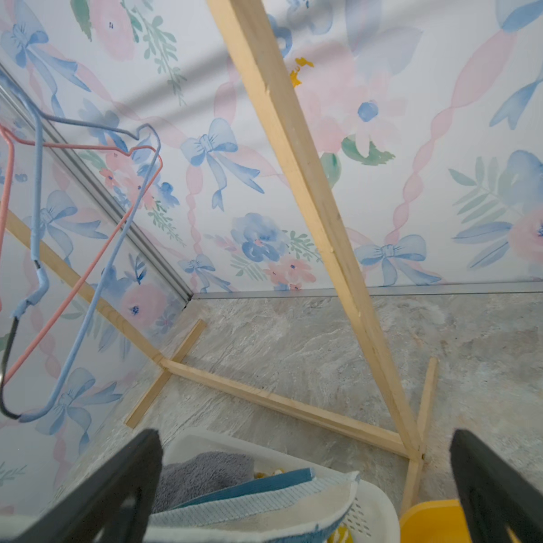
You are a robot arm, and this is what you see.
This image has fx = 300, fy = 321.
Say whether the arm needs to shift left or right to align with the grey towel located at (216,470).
The grey towel located at (216,470) is positioned to the gripper's left.
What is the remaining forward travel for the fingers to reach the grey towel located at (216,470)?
Projected onto the approach axis, the distance from the fingertips to the grey towel located at (216,470) comes to 14.4 cm.
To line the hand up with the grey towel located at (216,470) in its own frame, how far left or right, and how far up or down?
The sideways and vertical offset from the gripper's axis to the grey towel located at (216,470) is 10.5 cm to the left and 24.2 cm down.
